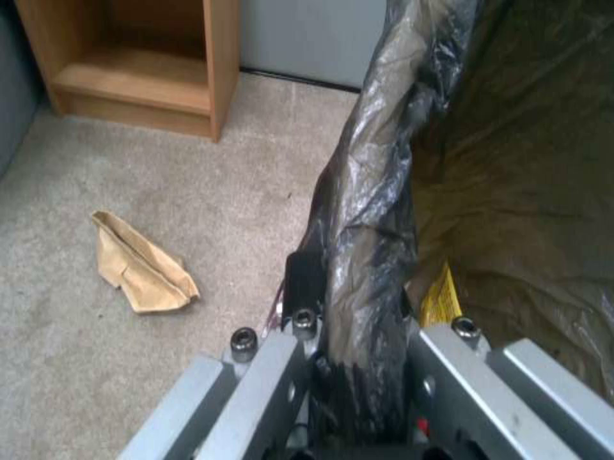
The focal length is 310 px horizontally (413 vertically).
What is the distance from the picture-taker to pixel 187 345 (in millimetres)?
506

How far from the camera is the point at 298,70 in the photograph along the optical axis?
1.031 m

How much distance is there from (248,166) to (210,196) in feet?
0.394

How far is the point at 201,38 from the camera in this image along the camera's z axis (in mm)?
966

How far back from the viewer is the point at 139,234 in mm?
612

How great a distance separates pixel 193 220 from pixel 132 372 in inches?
10.44

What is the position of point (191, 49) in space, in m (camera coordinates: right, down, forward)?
(-0.339, -0.403, 0.925)

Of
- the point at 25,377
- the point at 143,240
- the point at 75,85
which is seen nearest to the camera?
the point at 25,377

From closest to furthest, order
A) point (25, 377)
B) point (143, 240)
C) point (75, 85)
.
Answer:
point (25, 377) → point (143, 240) → point (75, 85)

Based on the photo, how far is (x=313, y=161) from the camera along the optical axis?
0.826 metres

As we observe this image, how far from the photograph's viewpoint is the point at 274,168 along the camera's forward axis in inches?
31.23

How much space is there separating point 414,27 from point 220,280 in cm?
52.6

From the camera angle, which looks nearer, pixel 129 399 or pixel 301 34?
pixel 129 399

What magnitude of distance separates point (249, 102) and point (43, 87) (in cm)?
50.1

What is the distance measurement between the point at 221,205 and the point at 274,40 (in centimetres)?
49.1

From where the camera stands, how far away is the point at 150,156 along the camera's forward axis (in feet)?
2.443

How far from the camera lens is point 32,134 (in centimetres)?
68.8

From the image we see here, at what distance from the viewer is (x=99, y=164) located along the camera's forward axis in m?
0.684

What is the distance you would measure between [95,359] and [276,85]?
764 mm

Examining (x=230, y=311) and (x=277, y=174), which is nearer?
(x=230, y=311)

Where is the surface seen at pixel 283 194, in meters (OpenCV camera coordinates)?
(-0.056, -0.067, 0.740)

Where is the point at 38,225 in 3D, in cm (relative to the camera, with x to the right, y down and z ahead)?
(-48.8, -0.9, 57.0)

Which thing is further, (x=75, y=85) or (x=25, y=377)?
(x=75, y=85)
